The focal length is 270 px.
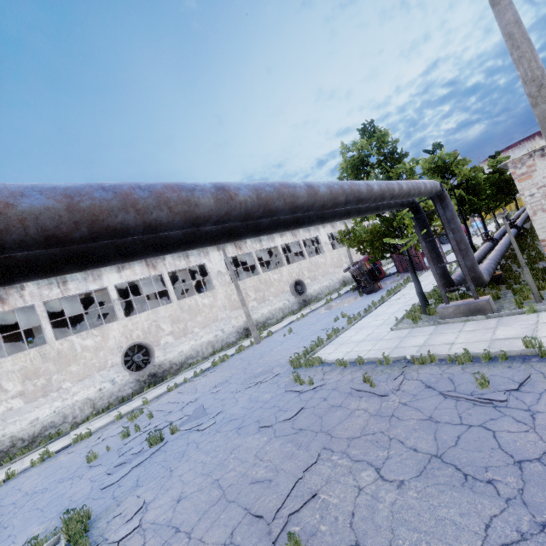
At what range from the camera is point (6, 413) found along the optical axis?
48.9 feet

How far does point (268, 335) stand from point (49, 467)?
1448cm

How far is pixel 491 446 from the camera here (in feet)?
14.9

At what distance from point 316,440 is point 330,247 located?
111 feet

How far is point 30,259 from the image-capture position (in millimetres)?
2910

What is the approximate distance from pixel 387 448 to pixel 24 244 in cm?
648

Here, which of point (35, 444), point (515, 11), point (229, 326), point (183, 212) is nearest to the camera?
point (183, 212)

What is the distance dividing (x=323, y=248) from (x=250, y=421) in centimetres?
3083

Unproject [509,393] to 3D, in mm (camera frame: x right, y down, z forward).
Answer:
(4851, 2473, 5594)

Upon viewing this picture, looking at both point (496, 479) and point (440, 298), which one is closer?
point (496, 479)

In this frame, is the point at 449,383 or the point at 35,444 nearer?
the point at 449,383

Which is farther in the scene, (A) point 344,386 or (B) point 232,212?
(A) point 344,386

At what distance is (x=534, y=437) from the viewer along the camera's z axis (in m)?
4.42

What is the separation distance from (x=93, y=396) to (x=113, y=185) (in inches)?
782

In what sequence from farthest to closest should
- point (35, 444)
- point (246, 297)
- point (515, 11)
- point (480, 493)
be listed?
point (246, 297)
point (35, 444)
point (515, 11)
point (480, 493)

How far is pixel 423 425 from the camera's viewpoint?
5633 mm

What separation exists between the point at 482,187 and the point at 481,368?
64.4 ft

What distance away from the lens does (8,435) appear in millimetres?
14750

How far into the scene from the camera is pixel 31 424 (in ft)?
50.5

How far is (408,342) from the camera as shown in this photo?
33.6 ft

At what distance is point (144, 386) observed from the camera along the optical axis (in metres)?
19.4

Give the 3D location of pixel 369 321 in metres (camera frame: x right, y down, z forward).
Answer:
(5.43, 2.70, 15.32)

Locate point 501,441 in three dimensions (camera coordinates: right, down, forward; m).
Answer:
(3.82, 2.82, 4.57)
